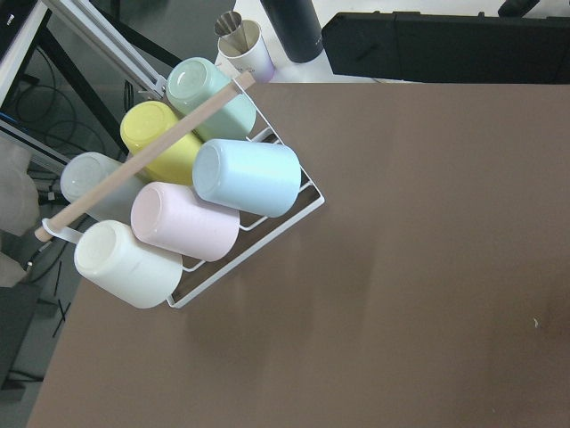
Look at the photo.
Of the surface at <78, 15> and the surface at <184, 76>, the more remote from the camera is the surface at <78, 15>.
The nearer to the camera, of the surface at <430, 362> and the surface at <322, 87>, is the surface at <430, 362>.
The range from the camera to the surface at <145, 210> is 0.394 metres.
